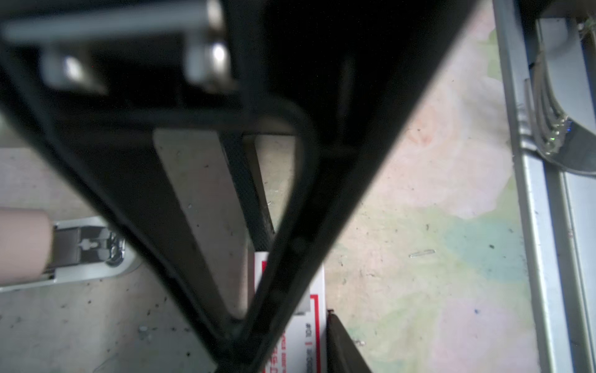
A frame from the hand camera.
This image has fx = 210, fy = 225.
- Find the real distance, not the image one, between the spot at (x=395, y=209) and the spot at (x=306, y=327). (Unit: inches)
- Around 2.6 inches
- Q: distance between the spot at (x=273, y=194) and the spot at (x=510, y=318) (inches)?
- Around 4.8 inches
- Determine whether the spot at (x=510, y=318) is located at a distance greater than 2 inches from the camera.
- Yes
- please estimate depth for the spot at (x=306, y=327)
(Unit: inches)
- Around 3.4 inches
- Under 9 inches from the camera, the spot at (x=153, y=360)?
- Yes
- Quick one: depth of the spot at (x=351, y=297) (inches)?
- Around 3.9 inches
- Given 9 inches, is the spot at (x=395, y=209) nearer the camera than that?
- Yes
